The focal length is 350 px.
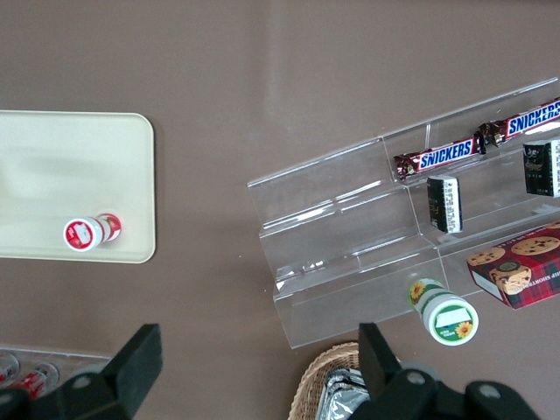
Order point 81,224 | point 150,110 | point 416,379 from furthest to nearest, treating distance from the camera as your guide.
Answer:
point 150,110 → point 81,224 → point 416,379

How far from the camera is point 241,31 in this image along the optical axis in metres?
0.560

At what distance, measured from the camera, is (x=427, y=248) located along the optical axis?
501mm

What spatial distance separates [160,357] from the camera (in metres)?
0.143

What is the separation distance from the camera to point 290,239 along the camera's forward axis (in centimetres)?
59.9

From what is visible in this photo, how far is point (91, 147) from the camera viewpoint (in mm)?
604

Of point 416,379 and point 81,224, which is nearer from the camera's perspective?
point 416,379

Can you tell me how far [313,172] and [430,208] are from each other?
0.190 metres

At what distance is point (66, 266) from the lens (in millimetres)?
637

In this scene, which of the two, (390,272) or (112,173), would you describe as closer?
(390,272)

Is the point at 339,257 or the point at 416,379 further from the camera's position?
the point at 339,257

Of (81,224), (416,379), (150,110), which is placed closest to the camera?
(416,379)

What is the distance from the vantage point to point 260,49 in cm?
56.3

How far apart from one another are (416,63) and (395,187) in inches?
7.88

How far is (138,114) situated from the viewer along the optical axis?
58.9 centimetres

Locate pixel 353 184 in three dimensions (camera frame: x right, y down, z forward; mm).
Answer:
(115, -39, 582)

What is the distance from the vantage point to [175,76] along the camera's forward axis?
57.8 cm

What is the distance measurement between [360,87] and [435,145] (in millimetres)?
155

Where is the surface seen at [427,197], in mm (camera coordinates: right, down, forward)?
(236, -17, 578)

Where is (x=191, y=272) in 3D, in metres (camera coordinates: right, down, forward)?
(-0.168, 0.117, 0.621)

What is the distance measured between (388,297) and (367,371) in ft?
1.290

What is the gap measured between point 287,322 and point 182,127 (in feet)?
1.189

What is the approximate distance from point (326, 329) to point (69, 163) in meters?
0.517
